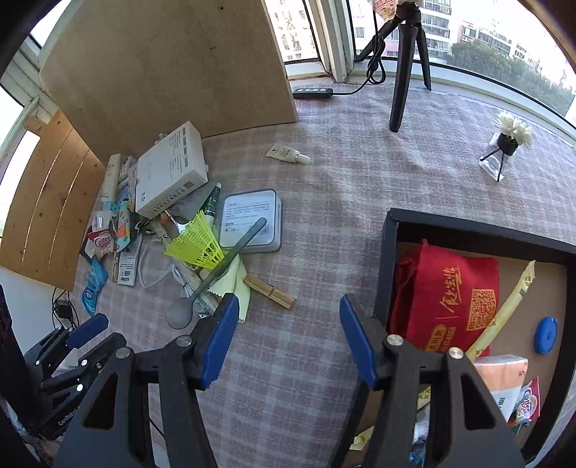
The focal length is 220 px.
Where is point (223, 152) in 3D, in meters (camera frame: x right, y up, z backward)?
(-0.104, 0.140, -0.323)

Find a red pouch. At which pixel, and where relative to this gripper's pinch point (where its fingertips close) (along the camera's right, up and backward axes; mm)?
(450,298), offset (132, -12, -14)

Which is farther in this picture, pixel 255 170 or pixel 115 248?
pixel 115 248

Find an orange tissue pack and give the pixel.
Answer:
[504,374]

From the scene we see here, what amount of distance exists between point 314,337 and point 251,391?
98 millimetres

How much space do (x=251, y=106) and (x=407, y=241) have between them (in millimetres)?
280

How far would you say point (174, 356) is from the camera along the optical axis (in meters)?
0.066

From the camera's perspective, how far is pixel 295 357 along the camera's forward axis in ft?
0.674

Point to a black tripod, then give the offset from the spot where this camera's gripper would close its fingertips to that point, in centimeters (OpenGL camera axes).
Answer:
[405,72], offset (14.5, 24.6, -5.9)

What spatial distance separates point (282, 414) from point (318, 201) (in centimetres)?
24.7

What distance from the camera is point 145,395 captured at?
0.055 m

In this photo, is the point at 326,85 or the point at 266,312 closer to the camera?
the point at 266,312

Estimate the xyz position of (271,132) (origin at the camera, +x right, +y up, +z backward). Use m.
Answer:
(-0.025, 0.163, -0.308)

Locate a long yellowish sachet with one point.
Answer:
[511,302]

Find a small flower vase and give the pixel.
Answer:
[507,144]

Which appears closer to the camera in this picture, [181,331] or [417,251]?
[417,251]

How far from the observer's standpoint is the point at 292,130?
0.300 meters

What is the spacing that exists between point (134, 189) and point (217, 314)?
31.4 cm

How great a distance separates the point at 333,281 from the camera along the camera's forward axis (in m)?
0.219

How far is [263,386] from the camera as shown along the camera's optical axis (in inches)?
7.96

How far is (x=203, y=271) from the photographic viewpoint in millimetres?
242

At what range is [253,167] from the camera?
295 mm

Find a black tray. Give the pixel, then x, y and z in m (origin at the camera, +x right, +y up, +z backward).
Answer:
(387, 259), at (0.081, -0.016, -0.169)
